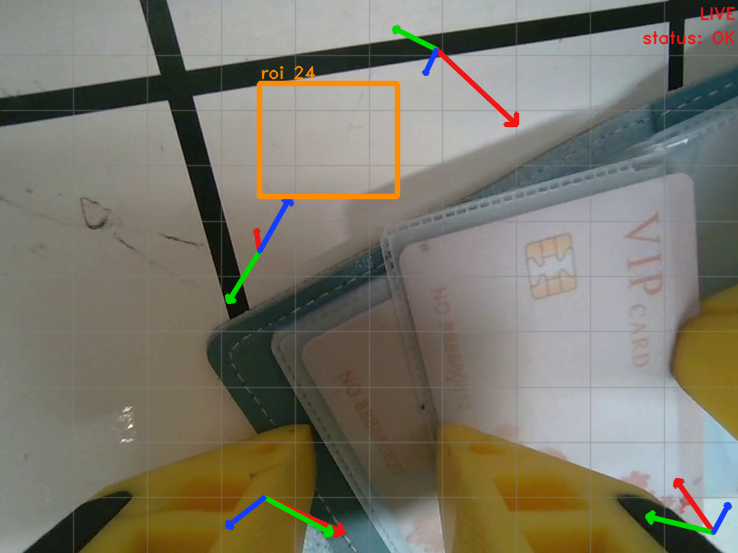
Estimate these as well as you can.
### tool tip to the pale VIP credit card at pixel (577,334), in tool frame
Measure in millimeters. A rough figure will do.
40 mm to the right / 23 mm up / 6 mm forward.

